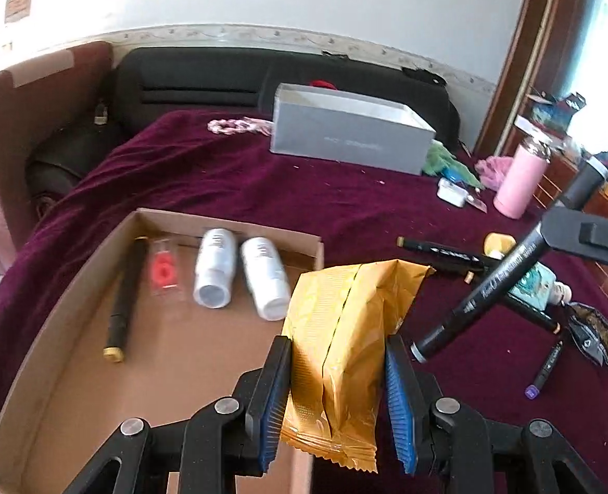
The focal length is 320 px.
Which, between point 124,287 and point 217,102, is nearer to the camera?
point 124,287

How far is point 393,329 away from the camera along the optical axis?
112 mm

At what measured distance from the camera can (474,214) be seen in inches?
19.35

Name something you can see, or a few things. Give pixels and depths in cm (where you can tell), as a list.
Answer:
- black marker [127,299]: 23.8 cm
- yellow snack packet [347,346]: 9.9 cm
- small red-and-clear packet [165,272]
- cardboard tray [72,370]: 18.4 cm

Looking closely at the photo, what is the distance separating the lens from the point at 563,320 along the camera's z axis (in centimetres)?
29.9

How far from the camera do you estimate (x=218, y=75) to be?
130.4 centimetres

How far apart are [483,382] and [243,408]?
249mm

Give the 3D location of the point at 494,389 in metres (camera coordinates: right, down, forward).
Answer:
(0.169, 0.127, 0.228)

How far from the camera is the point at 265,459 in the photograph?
67 millimetres

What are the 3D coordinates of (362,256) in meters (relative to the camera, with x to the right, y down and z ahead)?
(0.065, 0.010, 0.351)

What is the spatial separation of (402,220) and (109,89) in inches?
62.87

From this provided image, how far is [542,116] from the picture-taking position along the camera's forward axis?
0.986 metres

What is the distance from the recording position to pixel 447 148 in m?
1.439

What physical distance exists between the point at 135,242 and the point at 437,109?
158.0cm

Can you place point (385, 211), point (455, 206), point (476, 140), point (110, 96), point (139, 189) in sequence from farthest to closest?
point (476, 140) → point (110, 96) → point (455, 206) → point (385, 211) → point (139, 189)

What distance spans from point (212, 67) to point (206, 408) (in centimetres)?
156.2

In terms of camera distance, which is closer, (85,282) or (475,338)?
(85,282)

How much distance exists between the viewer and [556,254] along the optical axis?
44.1 cm
